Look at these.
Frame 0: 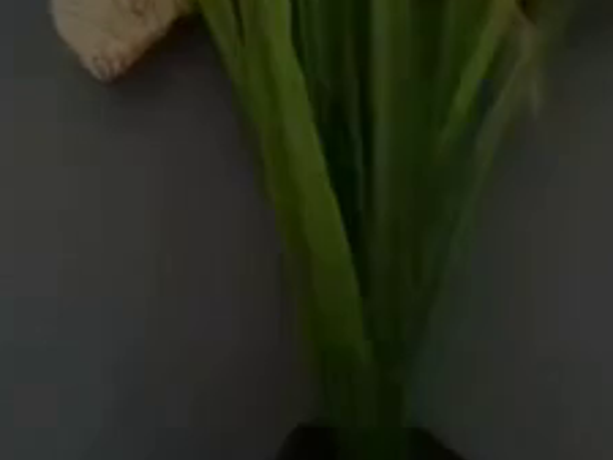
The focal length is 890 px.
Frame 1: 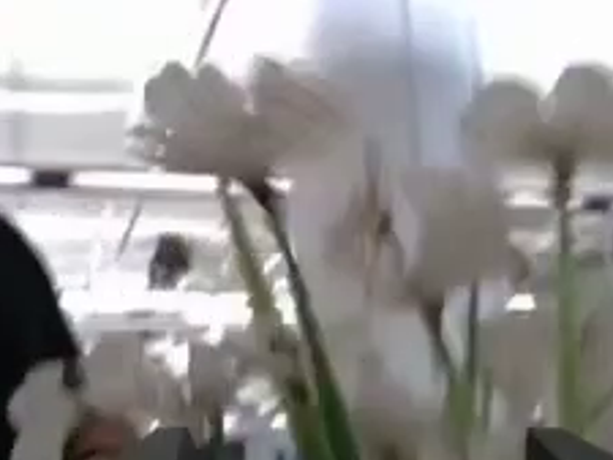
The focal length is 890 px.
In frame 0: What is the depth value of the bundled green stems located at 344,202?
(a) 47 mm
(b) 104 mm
(b)
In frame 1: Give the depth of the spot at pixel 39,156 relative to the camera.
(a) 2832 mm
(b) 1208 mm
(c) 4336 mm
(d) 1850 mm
(c)
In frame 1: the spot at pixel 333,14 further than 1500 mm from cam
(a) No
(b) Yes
(b)
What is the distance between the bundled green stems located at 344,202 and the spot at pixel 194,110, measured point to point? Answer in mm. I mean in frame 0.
23 mm
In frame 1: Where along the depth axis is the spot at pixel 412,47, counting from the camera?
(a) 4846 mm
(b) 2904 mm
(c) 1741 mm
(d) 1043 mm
(b)
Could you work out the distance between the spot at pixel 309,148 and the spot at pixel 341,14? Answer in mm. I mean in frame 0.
16 mm
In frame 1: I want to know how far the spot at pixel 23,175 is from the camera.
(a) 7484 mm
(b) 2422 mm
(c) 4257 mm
(c)
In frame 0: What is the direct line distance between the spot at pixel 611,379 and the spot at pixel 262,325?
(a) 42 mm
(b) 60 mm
(a)
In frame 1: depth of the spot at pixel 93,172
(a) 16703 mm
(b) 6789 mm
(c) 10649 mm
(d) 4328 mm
(d)
